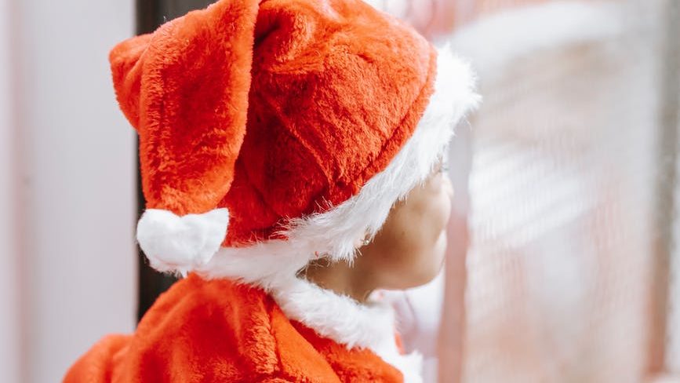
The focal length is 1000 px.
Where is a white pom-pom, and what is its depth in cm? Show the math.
Position in the image: (181, 238)
Endpoints: (140, 243), (226, 232)
Span in the image = sqrt((226 - 140)^2 + (243 - 232)^2) = 87 px
True span ≈ 5.5 cm
Distance from the camera = focal length * true span / span in the image = 1000 * 5.5 / 87 = 63.2 cm
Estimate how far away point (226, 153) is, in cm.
66.0
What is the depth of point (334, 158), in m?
0.710
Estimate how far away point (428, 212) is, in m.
0.788
